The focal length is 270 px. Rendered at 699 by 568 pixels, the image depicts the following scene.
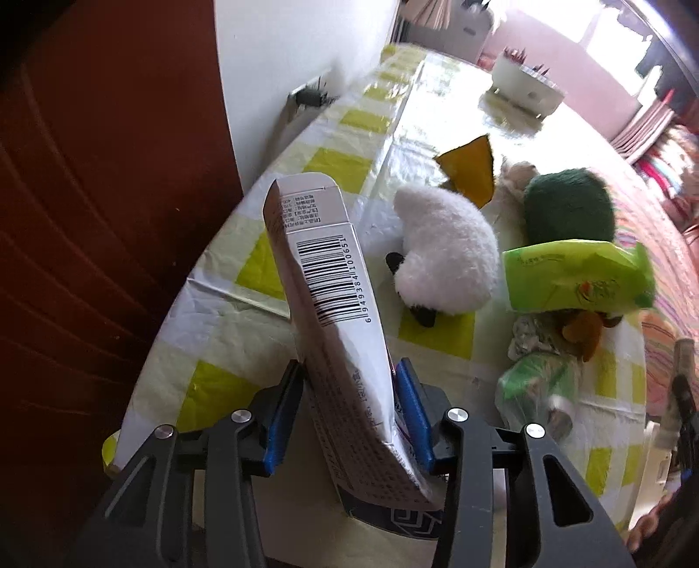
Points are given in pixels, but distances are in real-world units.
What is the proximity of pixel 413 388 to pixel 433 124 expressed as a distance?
1.161 ft

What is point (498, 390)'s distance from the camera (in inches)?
5.42

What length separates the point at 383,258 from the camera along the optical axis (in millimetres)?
190

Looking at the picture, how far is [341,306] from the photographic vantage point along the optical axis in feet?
0.31

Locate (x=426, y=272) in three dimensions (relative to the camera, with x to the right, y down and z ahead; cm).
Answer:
(4.5, -1.4, 15.2)

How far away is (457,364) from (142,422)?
0.682 feet

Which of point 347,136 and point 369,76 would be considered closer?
point 347,136

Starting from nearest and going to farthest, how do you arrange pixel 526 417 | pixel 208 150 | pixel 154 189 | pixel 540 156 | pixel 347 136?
pixel 526 417 → pixel 154 189 → pixel 208 150 → pixel 347 136 → pixel 540 156

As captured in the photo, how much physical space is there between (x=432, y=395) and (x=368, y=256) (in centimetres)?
12.0

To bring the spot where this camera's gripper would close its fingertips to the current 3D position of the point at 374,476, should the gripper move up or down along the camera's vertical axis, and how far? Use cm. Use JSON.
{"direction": "down", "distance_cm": 3.2}

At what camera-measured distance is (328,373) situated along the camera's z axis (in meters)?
0.09

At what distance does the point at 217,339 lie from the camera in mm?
147

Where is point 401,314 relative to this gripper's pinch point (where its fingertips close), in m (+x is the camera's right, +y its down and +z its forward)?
(0.034, -0.023, 0.042)

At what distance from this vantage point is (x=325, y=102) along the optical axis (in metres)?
0.59

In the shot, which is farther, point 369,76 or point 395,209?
point 369,76

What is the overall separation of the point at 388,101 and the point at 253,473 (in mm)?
430

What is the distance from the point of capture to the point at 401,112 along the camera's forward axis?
0.30 metres

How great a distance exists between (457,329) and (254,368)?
5.28 inches

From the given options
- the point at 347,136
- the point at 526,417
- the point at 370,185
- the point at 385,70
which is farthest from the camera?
the point at 385,70

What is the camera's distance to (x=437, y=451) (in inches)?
2.54

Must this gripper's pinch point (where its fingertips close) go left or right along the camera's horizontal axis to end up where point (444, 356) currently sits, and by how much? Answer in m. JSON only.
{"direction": "right", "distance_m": 0.062}

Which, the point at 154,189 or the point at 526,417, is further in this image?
the point at 154,189

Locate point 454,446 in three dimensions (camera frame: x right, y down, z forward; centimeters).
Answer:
(3.1, 4.4, 6.6)

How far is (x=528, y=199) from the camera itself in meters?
0.22

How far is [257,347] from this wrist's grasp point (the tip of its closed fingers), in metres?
0.06

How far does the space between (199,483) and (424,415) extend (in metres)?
0.13

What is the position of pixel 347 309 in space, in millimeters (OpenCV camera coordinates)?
(-1, 5, 93)
